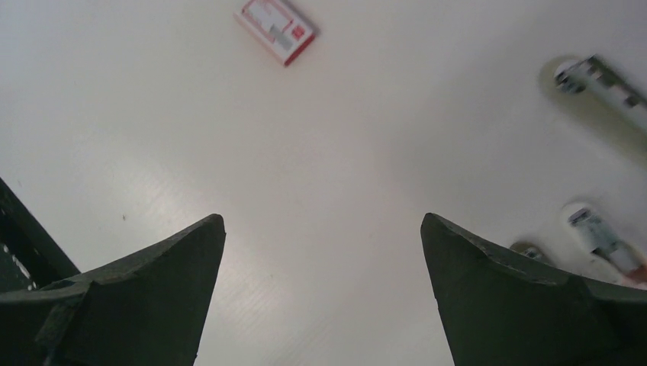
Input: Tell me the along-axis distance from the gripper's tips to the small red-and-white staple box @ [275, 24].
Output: 22.5 centimetres.
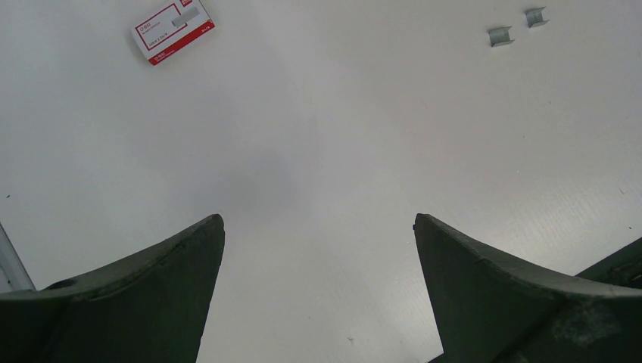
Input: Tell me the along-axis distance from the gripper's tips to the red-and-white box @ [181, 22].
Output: 21.7 centimetres.
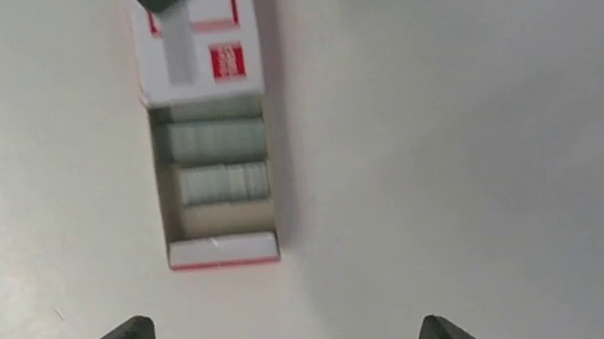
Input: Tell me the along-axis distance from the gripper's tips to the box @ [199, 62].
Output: 9.2 centimetres.
